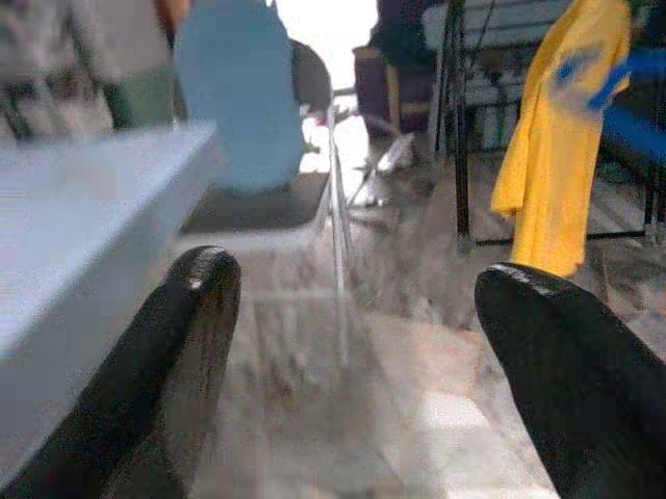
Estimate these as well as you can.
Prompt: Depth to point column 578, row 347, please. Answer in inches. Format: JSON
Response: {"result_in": 2.6}

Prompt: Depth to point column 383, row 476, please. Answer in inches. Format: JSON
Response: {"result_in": 33.0}

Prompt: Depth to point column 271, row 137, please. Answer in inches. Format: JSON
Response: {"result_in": 37.8}

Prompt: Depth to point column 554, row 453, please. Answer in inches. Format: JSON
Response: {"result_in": 2.9}

